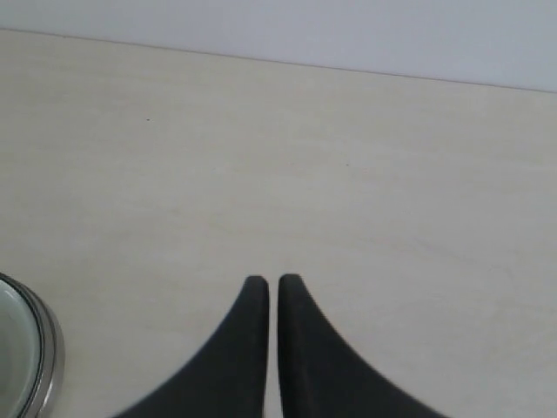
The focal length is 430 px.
What depth does the camera see the spot at pixel column 330, row 295 at? Roughly is fine. Reply in plain English.
Estimated at 16 in.
What depth does the camera see the spot at pixel column 357, row 87 at? Roughly is fine. Reply in plain English.
Estimated at 21 in.
What depth does the camera see the spot at pixel column 169, row 294 at? Roughly is fine. Reply in plain English.
Estimated at 15 in.
What depth does the camera see the spot at pixel column 258, row 213 at? Roughly is fine. Reply in plain English.
Estimated at 17 in.
What depth does the camera see the spot at pixel column 372, row 76 at? Roughly is fine. Reply in plain English.
Estimated at 22 in.
What depth does the camera see the spot at pixel column 131, row 12 at? Roughly is fine. Reply in plain English.
Estimated at 20 in.
Quick check: how far is the spot at pixel column 372, row 76 from the spot at pixel column 258, row 213? Roughly is fine. Reply in plain English.
The distance is about 10 in.
The spot at pixel column 242, row 103 is how far from the camera? Roughly is fine. Reply in plain English.
The camera is 20 in from the spot at pixel column 242, row 103.
